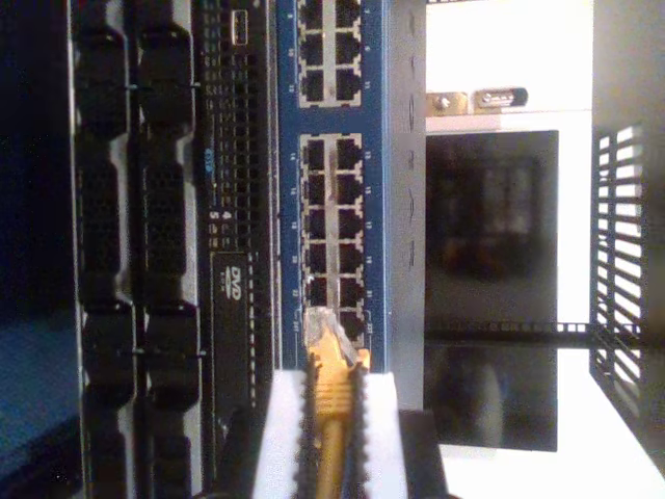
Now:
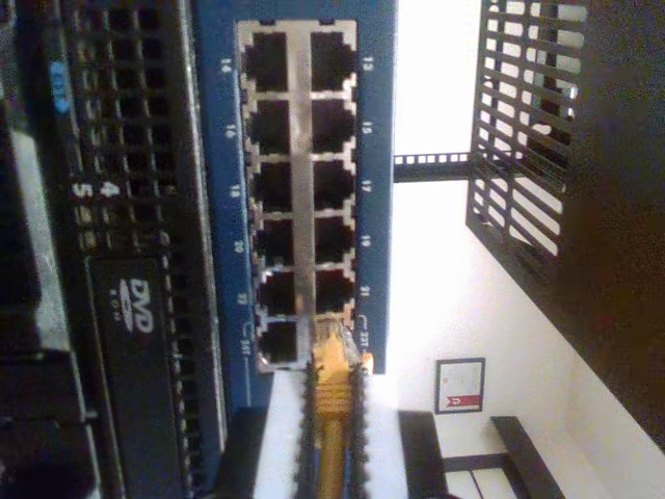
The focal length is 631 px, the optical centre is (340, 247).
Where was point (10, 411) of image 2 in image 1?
[161, 343]
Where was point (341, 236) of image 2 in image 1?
[354, 256]
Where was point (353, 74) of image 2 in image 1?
[360, 160]
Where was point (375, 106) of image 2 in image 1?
[372, 178]
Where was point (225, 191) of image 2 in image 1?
[289, 225]
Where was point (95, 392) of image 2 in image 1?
[206, 337]
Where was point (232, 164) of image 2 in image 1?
[293, 209]
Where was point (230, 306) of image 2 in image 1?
[288, 296]
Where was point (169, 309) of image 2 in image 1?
[250, 286]
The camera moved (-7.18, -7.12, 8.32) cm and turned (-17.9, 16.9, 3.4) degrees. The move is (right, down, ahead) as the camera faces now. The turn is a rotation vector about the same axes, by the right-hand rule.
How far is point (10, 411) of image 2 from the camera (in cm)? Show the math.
Same point in image 1: (161, 343)
Lens distortion: small
Without the rotation = (161, 343) rotated by (17.9, -16.9, -3.4) degrees = (-65, 161)
Parallax in y = 161 - 411 = -250 px
Pixels from centre = 161 - 247 = -86 px
Depth = (focal length * move down - pixels from centre * move ahead) / parallax = (631 * (-7.12) - (-86) * 8.32) / (-250) = (-4492.72 - (-715.52)) / (-250) = -3777.2 / (-250) = 15.1 cm
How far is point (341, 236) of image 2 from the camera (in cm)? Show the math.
Same point in image 1: (354, 256)
Lens distortion: small
Without the rotation = (354, 256) rotated by (17.9, -16.9, -3.4) degrees = (152, 53)
Parallax in x = 152 - 341 = -189 px
Pixels from centre = 152 - 340 = -188 px
Depth = (focal length * move right - pixels from centre * move ahead) / parallax = (631 * (-7.18) - (-188) * 8.32) / (-189) = (-4530.58 - (-1564.16)) / (-189) = -2966.42 / (-189) = 15.7 cm
